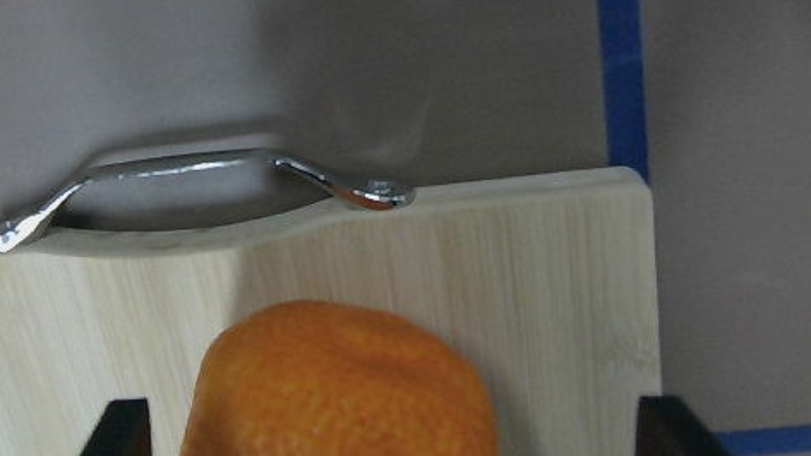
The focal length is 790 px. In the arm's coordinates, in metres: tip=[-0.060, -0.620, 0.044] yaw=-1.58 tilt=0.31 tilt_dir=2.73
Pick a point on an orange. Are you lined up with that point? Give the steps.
Orange: pixel (342, 426)
Going straight down, the gripper lands at: (386, 417)
Error right in the image ≈ -0.007 m
Error up in the image ≈ 0.008 m
Image right, in the arm's axes = (cos(yaw), sin(yaw)) = (cos(-1.58), sin(-1.58)) = (-0.009, -1.000)
Image up, in the arm's axes = (-sin(yaw), cos(yaw)) = (1.000, -0.009)
Move = error right * image right + error up * image up = -0.007 * (-0.009, -1.000) + 0.008 * (1.000, -0.009) = (0.008, 0.007) m
Goal = tip + move = (-0.060, -0.620) + (0.008, 0.007) = (-0.052, -0.613) m
Length of the move = sqrt(0.008^2 + 0.007^2) = 0.011 m
Lined up (within 0.02 m)? 0.011 < 0.02, so yes
